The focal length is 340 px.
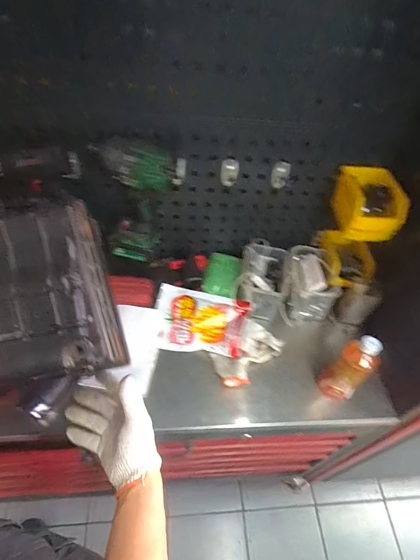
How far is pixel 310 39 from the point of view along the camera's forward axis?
64.4 cm

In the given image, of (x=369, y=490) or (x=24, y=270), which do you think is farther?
(x=369, y=490)

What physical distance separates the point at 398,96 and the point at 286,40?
0.236m

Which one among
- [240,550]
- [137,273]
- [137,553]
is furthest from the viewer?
[240,550]

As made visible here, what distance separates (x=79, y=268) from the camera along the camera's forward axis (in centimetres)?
38.2

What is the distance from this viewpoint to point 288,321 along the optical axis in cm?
86.9

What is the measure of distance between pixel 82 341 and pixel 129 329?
1.397 ft

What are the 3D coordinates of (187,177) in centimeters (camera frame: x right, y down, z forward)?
(-4.8, -20.6, 79.2)

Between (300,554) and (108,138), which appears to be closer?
(108,138)

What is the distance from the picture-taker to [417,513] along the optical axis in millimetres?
1272

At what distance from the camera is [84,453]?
0.730 meters

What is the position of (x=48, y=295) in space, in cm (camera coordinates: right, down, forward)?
(-17.3, 2.1, 37.2)

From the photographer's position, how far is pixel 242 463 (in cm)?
96.2

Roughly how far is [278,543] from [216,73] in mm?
1470

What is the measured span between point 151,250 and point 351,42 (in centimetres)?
51.5

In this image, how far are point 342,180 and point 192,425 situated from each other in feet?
2.003

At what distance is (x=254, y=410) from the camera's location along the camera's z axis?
2.290 feet

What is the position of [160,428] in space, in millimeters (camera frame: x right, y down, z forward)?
(-103, 308, 660)

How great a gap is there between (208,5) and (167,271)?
506 mm

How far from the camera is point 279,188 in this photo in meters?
0.838

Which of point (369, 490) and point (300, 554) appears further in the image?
point (369, 490)

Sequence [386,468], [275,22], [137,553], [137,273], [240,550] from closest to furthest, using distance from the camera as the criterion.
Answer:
[137,553] → [275,22] → [137,273] → [240,550] → [386,468]

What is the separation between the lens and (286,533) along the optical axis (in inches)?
46.48
